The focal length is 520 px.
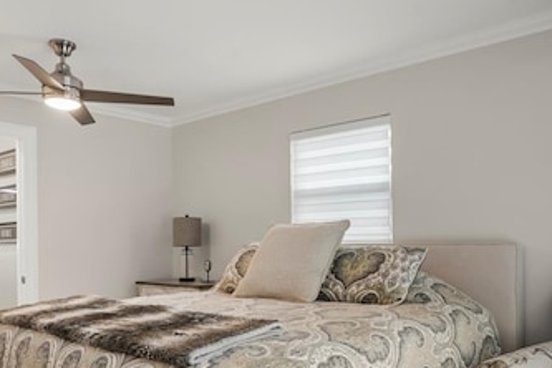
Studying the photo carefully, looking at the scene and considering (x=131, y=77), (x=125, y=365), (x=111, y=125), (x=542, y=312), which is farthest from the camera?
(x=111, y=125)

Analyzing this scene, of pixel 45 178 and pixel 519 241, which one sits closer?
pixel 519 241

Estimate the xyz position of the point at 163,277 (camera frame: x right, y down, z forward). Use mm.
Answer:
(-1079, 916, 5085)

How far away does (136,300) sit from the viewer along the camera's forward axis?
271cm

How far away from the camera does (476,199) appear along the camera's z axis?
10.2 ft

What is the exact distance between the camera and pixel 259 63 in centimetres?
370

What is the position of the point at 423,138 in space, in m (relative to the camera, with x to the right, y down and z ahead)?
(0.97, -0.30, 3.39)

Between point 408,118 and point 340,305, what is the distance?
1.47m

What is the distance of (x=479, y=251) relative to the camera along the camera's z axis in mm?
2950

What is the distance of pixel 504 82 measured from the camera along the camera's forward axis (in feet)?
9.95

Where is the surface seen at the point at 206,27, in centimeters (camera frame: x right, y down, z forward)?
(-39, -89, 310)

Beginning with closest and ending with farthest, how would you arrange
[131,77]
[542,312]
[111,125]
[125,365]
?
1. [125,365]
2. [542,312]
3. [131,77]
4. [111,125]

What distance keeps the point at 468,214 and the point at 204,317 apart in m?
1.84

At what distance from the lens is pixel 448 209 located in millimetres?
3229

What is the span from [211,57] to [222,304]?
1.69 meters

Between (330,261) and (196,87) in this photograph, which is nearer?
(330,261)

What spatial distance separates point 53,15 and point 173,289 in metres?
2.28

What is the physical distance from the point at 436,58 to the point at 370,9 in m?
0.76

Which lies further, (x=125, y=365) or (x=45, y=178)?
(x=45, y=178)

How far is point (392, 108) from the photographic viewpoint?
358 centimetres

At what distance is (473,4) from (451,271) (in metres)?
1.50

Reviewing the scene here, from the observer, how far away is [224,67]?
12.4ft

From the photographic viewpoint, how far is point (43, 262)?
14.0 feet
